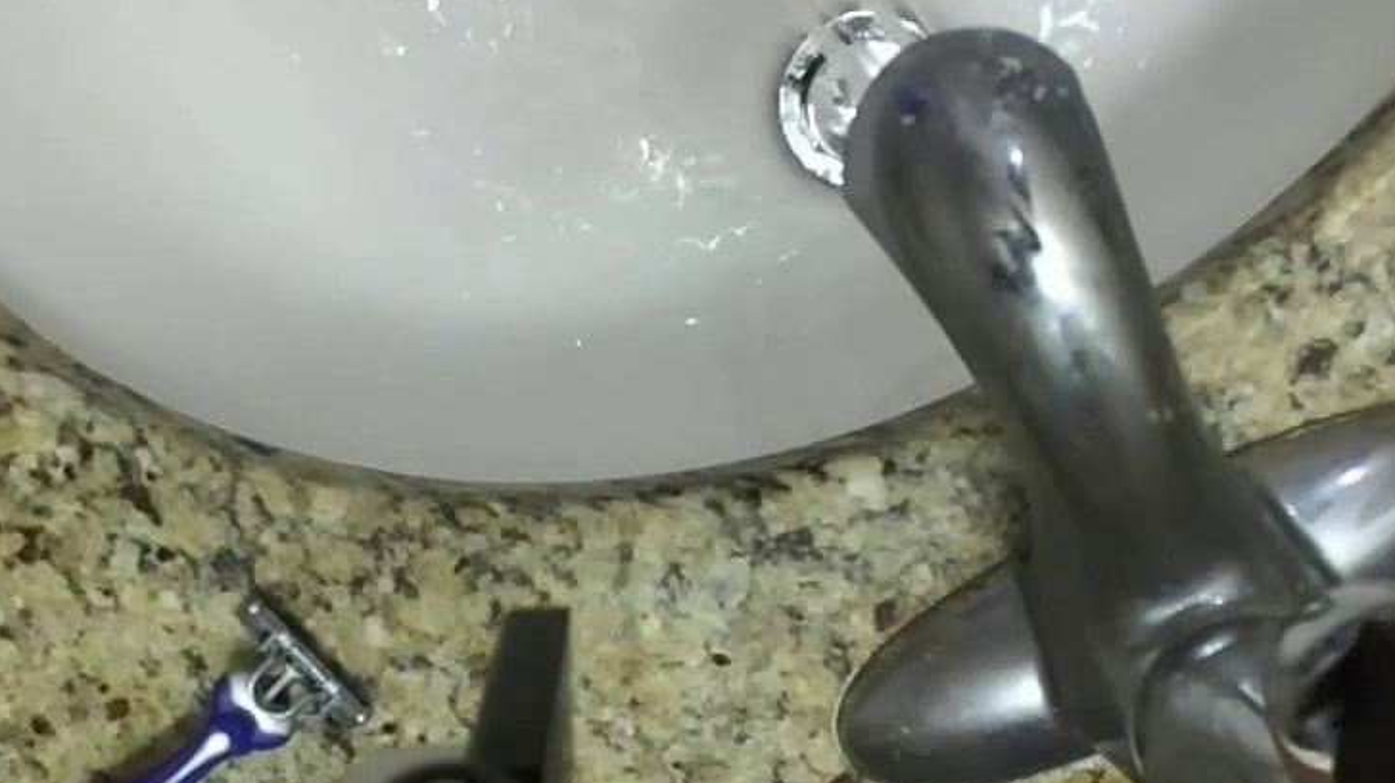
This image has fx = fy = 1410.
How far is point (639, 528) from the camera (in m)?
0.312
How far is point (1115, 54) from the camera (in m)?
0.290
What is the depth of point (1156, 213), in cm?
29.8
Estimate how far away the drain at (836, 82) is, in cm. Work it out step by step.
Actual size ≈ 3.4 cm
Edge pixels: (795, 157), (878, 9)
Size in pixels = √((878 - 795)² + (157 - 9)²) = 170 px
Depth = focal length × actual size / size in pixels = 1410 × 3.4 / 170 = 28.2 cm
